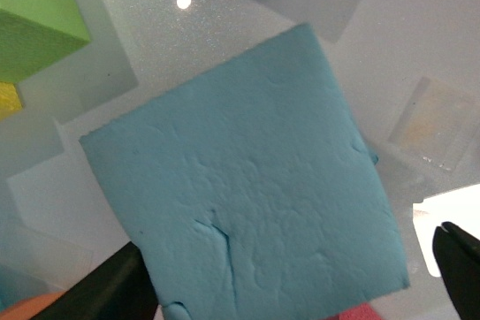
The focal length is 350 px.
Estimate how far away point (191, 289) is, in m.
0.081
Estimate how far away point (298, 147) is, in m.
0.077
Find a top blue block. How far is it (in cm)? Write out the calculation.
Location: (239, 179)
Edges: (143, 256), (367, 149)
Apparent size = √((367 − 143)² + (256 − 149)²) = 248 px
Actual size ≈ 5.7 cm
Distance = focal length × actual size ÷ apparent size = 350 × 5.7 ÷ 248 = 8.0 cm
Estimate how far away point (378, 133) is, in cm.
19.1
